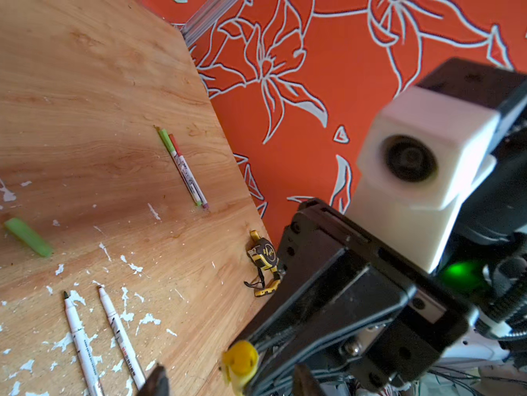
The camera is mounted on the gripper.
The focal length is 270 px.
Query: Interpolating halfway from the yellow cap near (239, 363) toward the green cap near (29, 237), is the new point to the left or right of where you started?
Result: left
Query: When the green cap near (29, 237) is pulled away from the yellow cap near (239, 363), which side of the green cap near (29, 237) goes first, right or left?
Result: left
Query: Assuming identical actual sizes, which would cover more pixels: the yellow cap near (239, 363) or the green cap near (29, 237)?
Result: the yellow cap
Query: Suppose one were moved onto the camera's line of sight to the other, both keeping their distances. Which of the green cap near (29, 237) or the yellow cap near (239, 363) would do the blocking?
Result: the yellow cap
